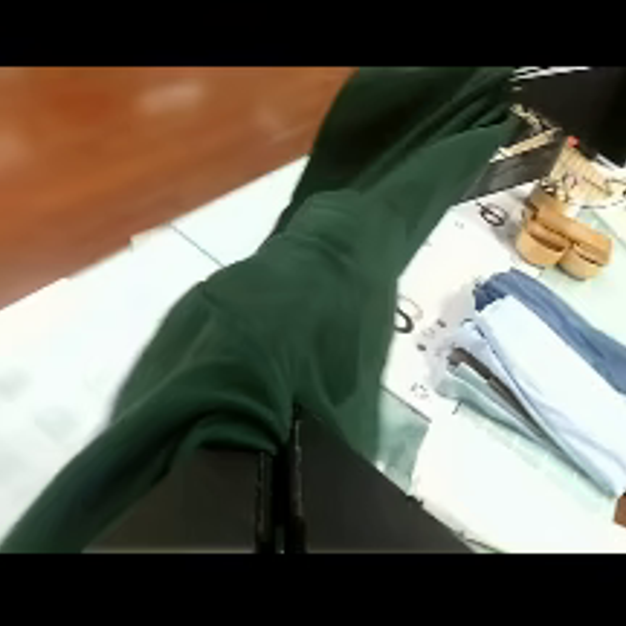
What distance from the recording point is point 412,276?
1222 millimetres

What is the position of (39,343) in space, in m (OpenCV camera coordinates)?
(-0.321, 0.036, 0.807)

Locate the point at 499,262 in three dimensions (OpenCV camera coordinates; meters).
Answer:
(0.373, -0.101, 1.404)

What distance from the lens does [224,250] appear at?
105.8cm

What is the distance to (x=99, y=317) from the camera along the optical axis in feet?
2.871

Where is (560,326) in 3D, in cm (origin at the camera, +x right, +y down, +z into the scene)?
(41.4, 2.2, 117.9)

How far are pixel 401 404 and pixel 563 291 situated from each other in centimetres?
61.1

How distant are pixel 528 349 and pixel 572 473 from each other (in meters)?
0.192

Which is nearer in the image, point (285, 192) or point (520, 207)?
point (285, 192)

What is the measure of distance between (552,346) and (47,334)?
2.451 ft

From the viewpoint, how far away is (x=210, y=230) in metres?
1.080

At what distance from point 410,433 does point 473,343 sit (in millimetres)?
197

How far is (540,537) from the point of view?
89.2 cm

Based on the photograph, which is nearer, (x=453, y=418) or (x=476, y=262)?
(x=453, y=418)

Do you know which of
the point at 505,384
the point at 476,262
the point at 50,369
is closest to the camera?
the point at 50,369

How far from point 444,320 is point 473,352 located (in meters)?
0.114

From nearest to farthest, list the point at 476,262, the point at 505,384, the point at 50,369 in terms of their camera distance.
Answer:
the point at 50,369
the point at 505,384
the point at 476,262

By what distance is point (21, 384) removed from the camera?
75.9 centimetres

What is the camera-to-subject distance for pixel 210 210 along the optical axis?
1122mm

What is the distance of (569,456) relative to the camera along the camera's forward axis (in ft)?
3.312

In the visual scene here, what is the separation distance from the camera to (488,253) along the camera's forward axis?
140.9cm

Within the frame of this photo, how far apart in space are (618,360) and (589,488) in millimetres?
292
